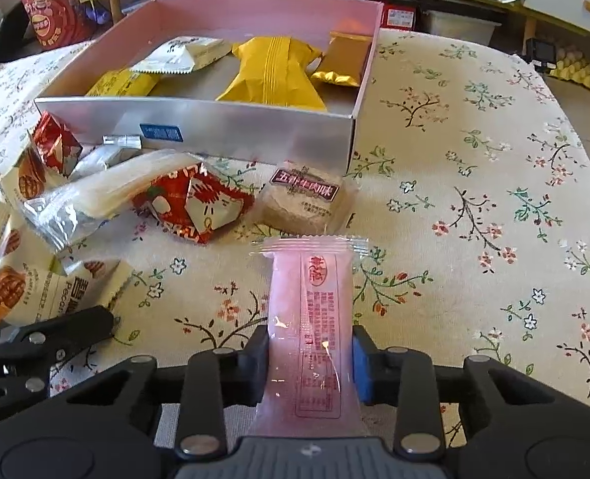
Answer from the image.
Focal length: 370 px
Query: Is the box near [197, 128] at less than 0.09 metres from the camera? (Y/N)
(Use unknown if it's out of view.)
Result: N
Query: How far is the point at [250, 377] from me, looking through this camera?
Result: about 0.092 metres
Query: At which pixel can you see the long pink snack bar, and how far away, in meters? (Use unknown if it's out of view.)
Result: [310, 309], 0.136 metres
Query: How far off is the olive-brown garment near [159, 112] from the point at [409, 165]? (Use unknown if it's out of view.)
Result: unknown
Query: Give the depth of the gold packet near [345, 63] relative to the camera. (Use unknown if it's out of view.)
Result: about 0.285 metres
